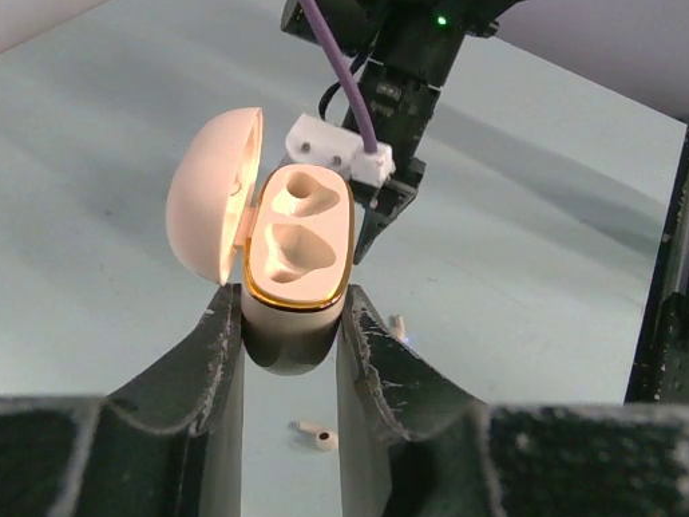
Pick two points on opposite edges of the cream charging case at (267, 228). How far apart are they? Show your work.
Real span ≈ 5.2 cm
Edges: (198, 134), (336, 320)
Span in pixels = √((336 - 198)² + (320 - 134)²) = 232 px
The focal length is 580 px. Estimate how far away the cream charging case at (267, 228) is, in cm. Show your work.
Depth = focal length × real span / span in pixels = 580 × 5.2 / 232 = 13.0 cm
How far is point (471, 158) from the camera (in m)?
0.643
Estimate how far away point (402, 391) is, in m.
0.087
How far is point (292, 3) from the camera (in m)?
0.364
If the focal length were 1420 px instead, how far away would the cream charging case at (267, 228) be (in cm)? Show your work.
Depth = focal length × real span / span in pixels = 1420 × 5.2 / 232 = 31.8 cm
